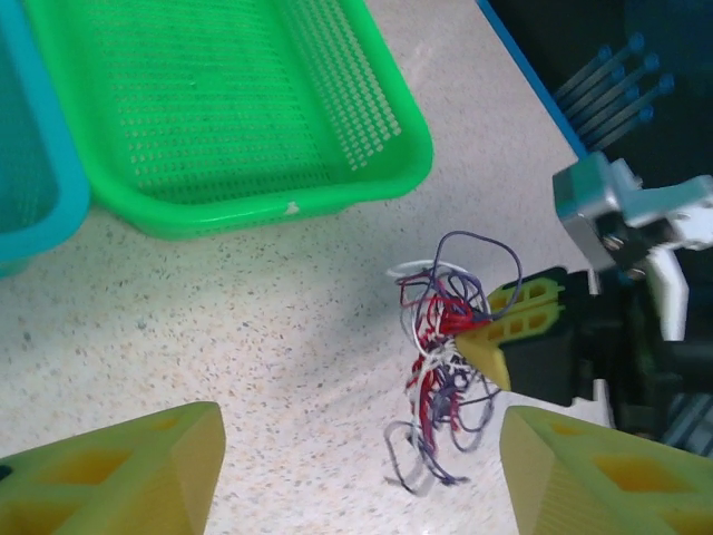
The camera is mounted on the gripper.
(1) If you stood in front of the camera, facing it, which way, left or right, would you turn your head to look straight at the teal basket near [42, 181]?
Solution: Right
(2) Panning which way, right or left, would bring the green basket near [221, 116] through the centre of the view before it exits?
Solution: Left
